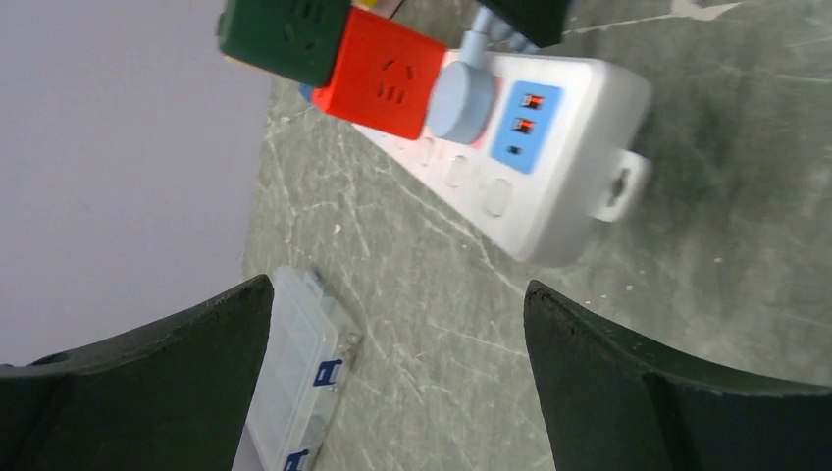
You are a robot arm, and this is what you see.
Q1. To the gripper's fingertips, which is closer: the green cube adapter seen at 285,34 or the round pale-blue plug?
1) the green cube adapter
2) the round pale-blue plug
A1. 2) the round pale-blue plug

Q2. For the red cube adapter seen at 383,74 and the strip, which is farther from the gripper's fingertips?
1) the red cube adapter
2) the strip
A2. 1) the red cube adapter

